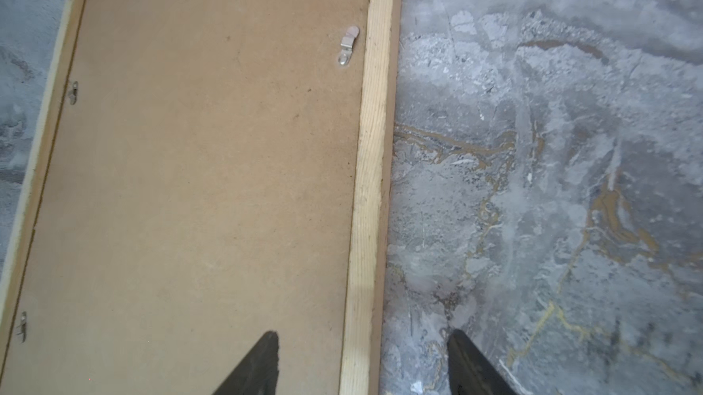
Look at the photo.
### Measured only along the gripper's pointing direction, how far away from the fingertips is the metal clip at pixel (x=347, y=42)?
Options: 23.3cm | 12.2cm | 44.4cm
12.2cm

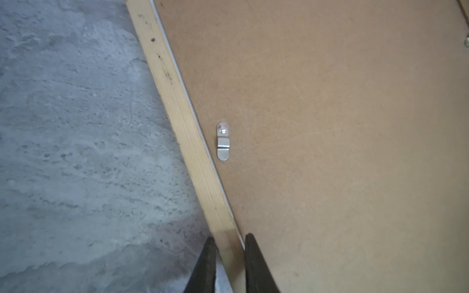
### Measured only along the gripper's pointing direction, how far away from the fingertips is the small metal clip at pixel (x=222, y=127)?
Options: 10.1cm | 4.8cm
4.8cm

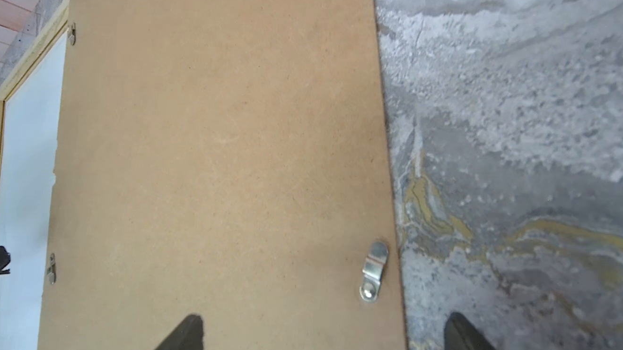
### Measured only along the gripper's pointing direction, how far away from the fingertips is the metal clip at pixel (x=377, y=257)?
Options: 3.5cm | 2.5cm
3.5cm

